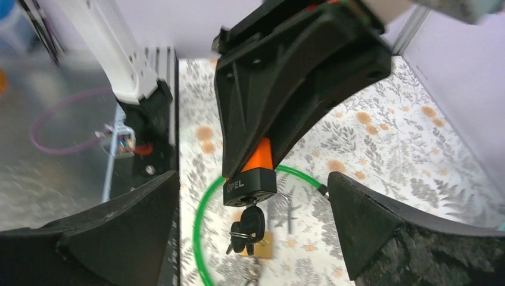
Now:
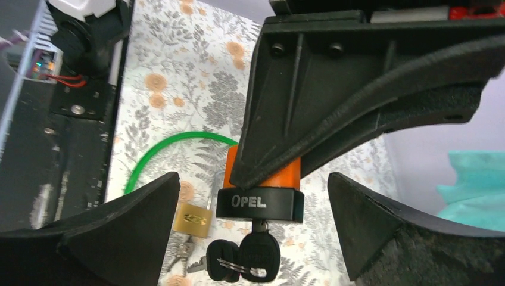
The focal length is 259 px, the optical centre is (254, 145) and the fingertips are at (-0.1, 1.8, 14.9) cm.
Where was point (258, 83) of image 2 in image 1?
[224, 102]
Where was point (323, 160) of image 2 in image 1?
[288, 142]
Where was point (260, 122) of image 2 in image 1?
[232, 129]
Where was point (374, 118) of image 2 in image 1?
[314, 98]
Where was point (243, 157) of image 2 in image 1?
[226, 155]
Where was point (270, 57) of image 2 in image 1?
[229, 84]
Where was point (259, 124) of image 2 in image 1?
[231, 131]
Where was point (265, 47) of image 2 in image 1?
[222, 78]
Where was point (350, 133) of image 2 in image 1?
[300, 115]
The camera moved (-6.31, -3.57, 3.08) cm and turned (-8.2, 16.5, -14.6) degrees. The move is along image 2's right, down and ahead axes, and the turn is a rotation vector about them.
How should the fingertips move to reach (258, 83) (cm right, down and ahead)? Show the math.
Match in image 1: (224, 102)
Lens distortion: small
Without the rotation = (224, 102) rotated by (8.2, -16.5, 14.6) degrees = (160, 41)
Parallax in x = 160 - 258 = -98 px
Pixels from centre = 160 - 254 = -94 px
Depth = (focal length * move right - pixels from centre * move ahead) / parallax = (259 * (-6.31) - (-94) * 3.08) / (-98) = (-1634.29 - (-289.52)) / (-98) = -1344.77 / (-98) = 13.7 cm
Right of the camera = (x - centre x) * depth / focal length = (258 - 254) * 13.7 / 259 = 0.2 cm
Down from the camera = (y - centre y) * depth / focal length = (83 - 145) * 13.7 / 259 = -3.3 cm
Offset = (right, down, depth) - fingertips = (0.2, -3.3, 13.7) - (-0.1, 1.8, 14.9) = (0.3, -5.1, -1.2) cm
Between the fingers? no
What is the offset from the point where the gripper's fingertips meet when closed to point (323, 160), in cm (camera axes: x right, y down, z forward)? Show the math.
Match in image 1: (288, 142)
Lens distortion: small
Without the rotation = (288, 142) rotated by (8.2, -16.5, 14.6) degrees = (218, 104)
Parallax in x = 218 - 323 = -105 px
Pixels from centre = 218 - 254 = -36 px
Depth = (focal length * move right - pixels from centre * move ahead) / parallax = (259 * (-6.31) - (-36) * 3.08) / (-105) = (-1634.29 - (-110.88)) / (-105) = -1523.41 / (-105) = 14.5 cm
Right of the camera = (x - centre x) * depth / focal length = (323 - 254) * 14.5 / 259 = 3.9 cm
Down from the camera = (y - centre y) * depth / focal length = (160 - 145) * 14.5 / 259 = 0.8 cm
Offset = (right, down, depth) - fingertips = (3.9, 0.8, 14.5) - (-0.1, 1.8, 14.9) = (4.0, -1.0, -0.4) cm
Between the fingers? maybe
